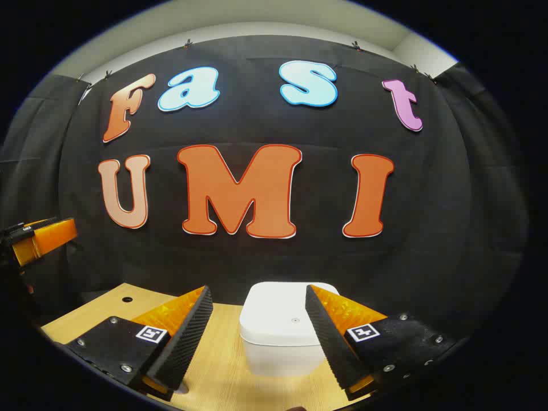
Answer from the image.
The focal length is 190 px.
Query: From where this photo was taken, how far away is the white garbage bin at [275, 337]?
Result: 21.5 cm
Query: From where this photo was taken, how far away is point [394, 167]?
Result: 49.8 cm
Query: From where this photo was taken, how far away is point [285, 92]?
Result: 45.2 cm
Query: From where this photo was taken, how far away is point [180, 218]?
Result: 50.6 cm
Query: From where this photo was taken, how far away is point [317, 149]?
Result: 48.3 cm
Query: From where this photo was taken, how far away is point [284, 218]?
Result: 51.3 cm
